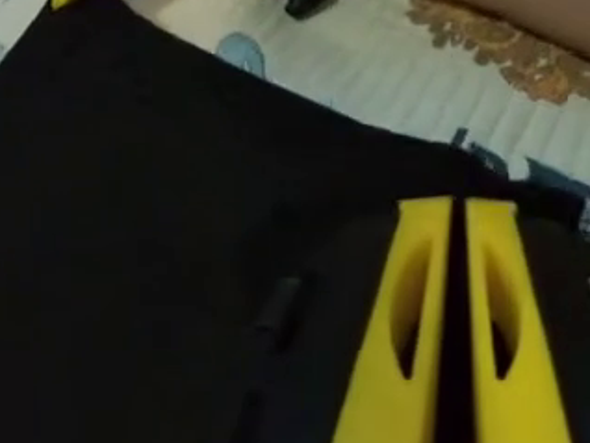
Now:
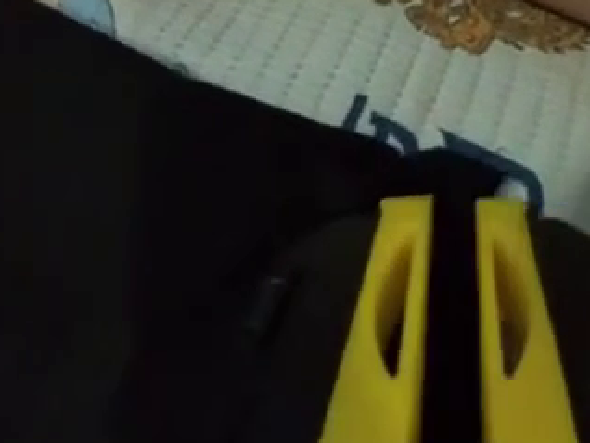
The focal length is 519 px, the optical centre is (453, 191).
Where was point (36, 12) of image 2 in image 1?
[188, 51]
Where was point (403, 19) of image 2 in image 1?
[497, 76]
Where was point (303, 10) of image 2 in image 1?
[416, 68]
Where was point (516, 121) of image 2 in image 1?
[589, 155]
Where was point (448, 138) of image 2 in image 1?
[532, 164]
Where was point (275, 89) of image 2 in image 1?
[392, 125]
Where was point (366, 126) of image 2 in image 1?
[466, 150]
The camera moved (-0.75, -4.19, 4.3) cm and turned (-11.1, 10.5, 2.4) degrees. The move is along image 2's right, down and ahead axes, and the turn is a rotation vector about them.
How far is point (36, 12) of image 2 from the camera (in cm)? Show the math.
In image 1: (188, 51)
Lens distortion: too large to triangulate
Estimated depth ≈ 19.8 cm
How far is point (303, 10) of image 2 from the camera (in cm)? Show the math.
In image 1: (416, 68)
Lens distortion: too large to triangulate
Estimated depth ≈ 22.7 cm
